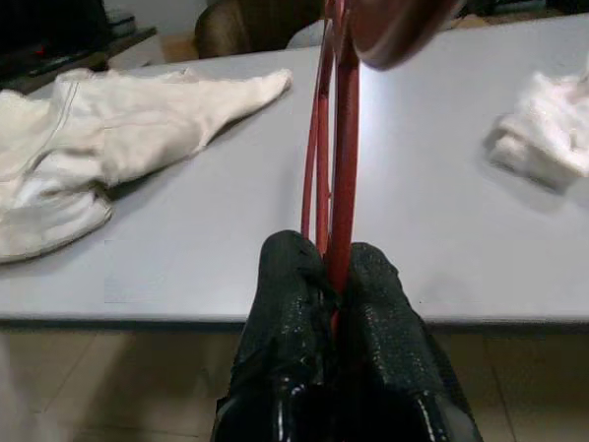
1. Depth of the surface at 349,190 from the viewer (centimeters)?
About 7.2 cm
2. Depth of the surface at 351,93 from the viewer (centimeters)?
About 7.0 cm
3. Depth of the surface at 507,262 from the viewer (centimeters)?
About 24.1 cm
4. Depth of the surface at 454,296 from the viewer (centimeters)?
About 22.6 cm
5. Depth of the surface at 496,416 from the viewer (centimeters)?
About 81.4 cm
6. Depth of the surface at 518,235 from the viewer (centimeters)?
About 25.8 cm
